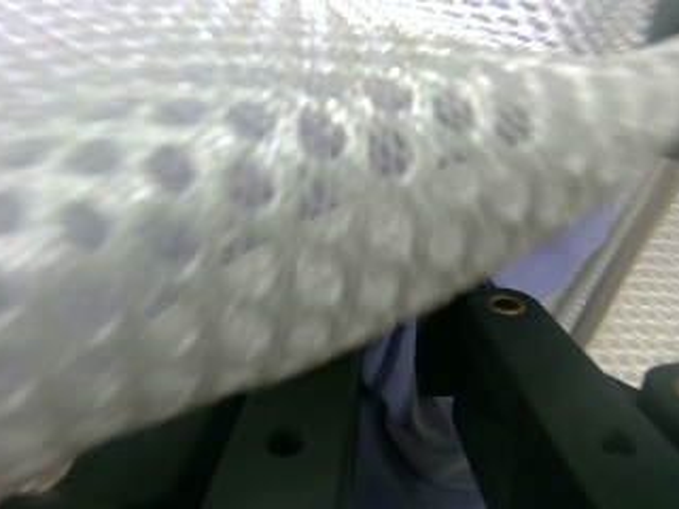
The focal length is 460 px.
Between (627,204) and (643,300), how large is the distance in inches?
1.37

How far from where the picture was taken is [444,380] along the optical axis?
0.260 feet

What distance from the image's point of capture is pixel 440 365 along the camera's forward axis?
80mm

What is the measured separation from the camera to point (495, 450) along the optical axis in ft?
0.197

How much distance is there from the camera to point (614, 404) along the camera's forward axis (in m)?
0.049

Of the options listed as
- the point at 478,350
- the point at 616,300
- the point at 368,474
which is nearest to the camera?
the point at 478,350

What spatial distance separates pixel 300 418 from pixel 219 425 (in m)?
0.011

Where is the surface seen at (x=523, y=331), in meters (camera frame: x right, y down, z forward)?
(0.025, 0.011, 0.062)

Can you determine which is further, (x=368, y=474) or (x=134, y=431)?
(x=368, y=474)

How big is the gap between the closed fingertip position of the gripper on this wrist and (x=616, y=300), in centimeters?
7.0

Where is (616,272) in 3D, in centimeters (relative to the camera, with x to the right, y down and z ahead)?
(7.8, 0.5, 12.7)

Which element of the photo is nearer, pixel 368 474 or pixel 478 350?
pixel 478 350

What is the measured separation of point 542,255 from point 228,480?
10.1 cm

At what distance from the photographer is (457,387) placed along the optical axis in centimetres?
7.4

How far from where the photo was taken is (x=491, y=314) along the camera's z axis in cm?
6.6

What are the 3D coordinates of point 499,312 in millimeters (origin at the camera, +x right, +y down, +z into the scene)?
(24, 9, 67)

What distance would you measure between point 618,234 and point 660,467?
0.110m

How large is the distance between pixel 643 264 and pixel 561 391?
0.332 feet

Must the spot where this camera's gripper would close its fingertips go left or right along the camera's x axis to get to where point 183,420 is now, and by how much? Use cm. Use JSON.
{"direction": "left", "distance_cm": 2.6}

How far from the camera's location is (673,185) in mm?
146

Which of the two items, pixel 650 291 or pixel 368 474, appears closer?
pixel 368 474

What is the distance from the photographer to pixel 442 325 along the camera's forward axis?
79 millimetres

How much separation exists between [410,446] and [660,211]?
0.370ft

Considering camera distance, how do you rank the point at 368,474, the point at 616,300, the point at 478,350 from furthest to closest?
1. the point at 616,300
2. the point at 368,474
3. the point at 478,350

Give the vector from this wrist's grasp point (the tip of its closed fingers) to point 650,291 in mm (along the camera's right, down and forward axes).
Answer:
(78, 15, 17)

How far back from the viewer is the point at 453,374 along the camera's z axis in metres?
0.076
